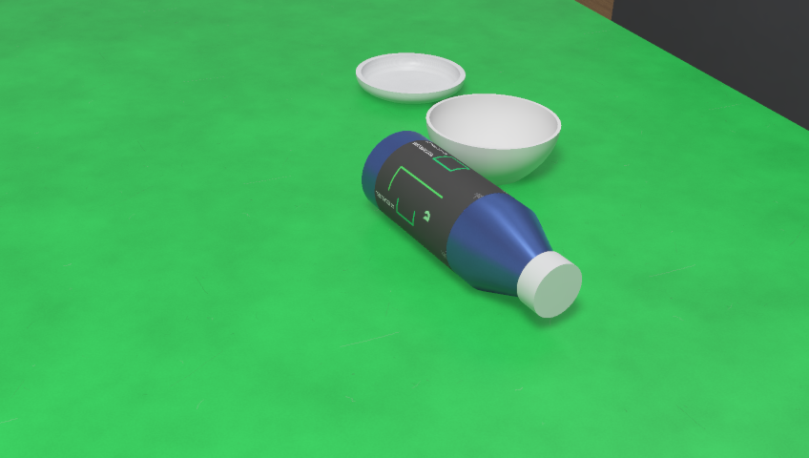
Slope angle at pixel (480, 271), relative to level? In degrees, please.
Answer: 85°.
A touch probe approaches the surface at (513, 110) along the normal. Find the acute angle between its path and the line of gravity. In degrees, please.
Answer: 75°.
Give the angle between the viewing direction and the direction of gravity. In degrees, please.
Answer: 60°.
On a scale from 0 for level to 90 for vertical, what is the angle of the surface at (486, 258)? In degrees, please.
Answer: 73°.
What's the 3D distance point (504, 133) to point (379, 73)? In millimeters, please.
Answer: 149 millimeters.
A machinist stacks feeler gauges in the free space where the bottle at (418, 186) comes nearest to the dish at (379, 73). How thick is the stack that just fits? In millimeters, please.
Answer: 132 millimeters.
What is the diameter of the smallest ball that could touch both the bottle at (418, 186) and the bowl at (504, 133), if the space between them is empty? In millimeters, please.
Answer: 15 millimeters.
